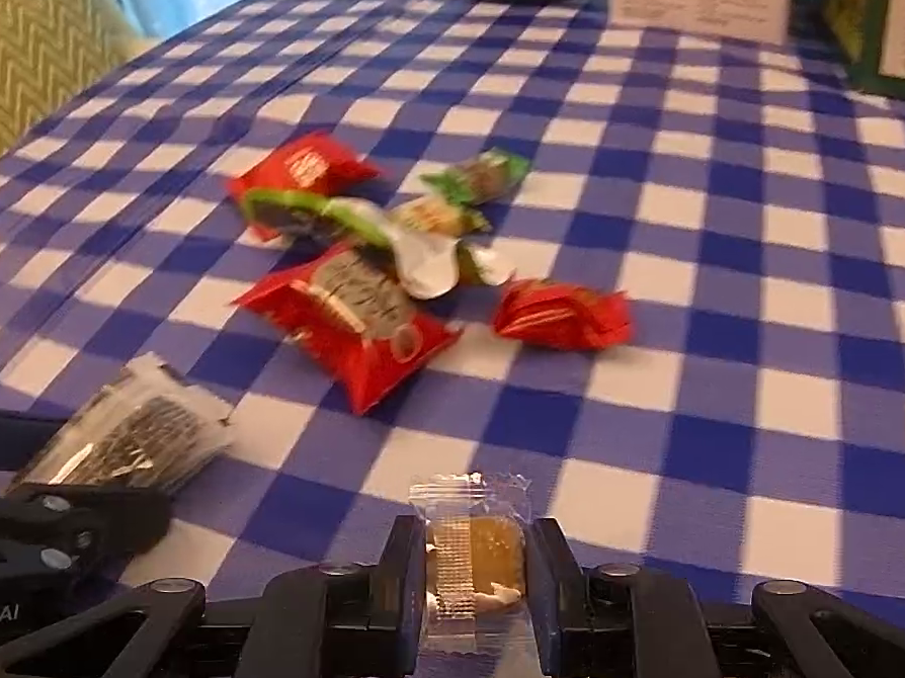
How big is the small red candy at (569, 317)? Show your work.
Physical size ≈ 4.6 cm
Edges: (498, 306), (632, 327)
Size in the image = √((632 - 498)² + (327 - 306)²) = 136 px
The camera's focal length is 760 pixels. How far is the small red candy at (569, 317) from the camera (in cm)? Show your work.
Distance from the camera = focal length · physical size / size in the image = 760 · 4.6 / 136 = 25.7 cm
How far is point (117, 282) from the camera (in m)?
0.310
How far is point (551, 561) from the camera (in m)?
0.111
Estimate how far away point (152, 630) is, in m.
0.076
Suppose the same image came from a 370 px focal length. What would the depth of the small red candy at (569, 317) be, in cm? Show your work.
Distance from the camera = focal length · physical size / size in the image = 370 · 4.6 / 136 = 12.5 cm
